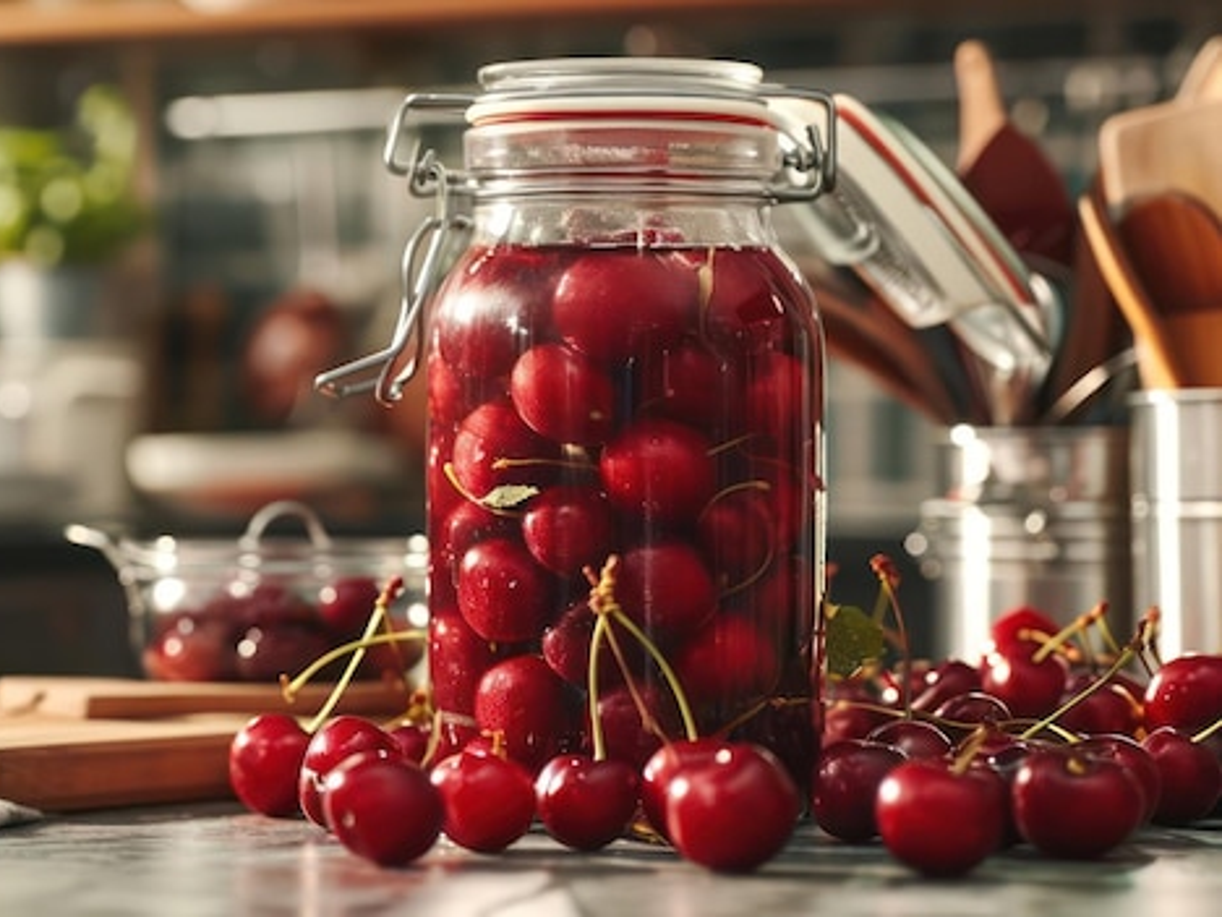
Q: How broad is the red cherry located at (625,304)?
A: 3 cm
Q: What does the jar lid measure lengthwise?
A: 8 cm
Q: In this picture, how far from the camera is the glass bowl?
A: 134 cm
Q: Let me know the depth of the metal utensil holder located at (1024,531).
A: 137 cm
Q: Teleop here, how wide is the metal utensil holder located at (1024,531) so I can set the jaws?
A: 9 cm
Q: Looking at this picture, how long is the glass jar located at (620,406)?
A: 18 cm
